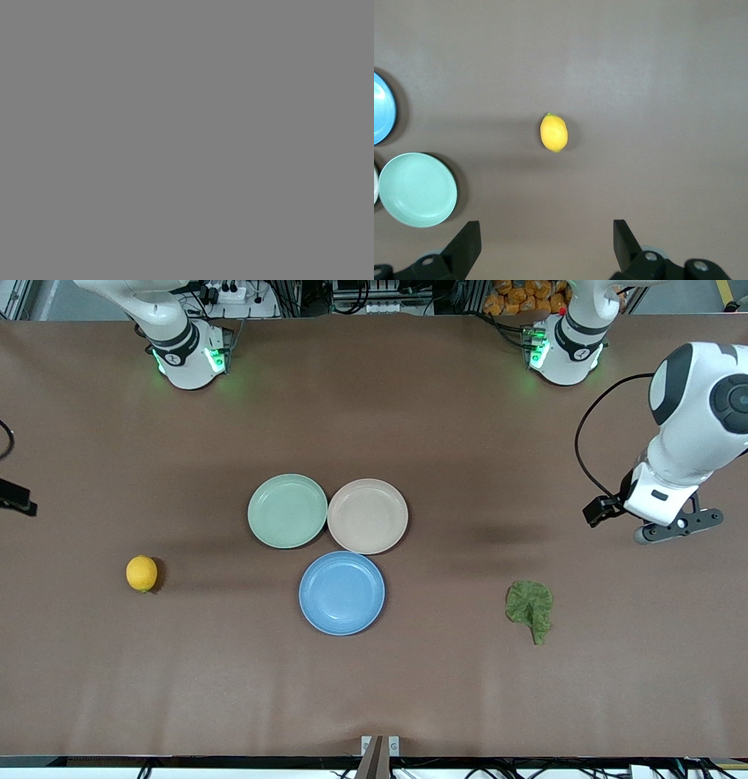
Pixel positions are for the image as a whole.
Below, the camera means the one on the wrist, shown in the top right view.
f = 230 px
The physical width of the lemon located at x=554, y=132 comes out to 6.2 centimetres.
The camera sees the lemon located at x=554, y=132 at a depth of 49.1 centimetres.
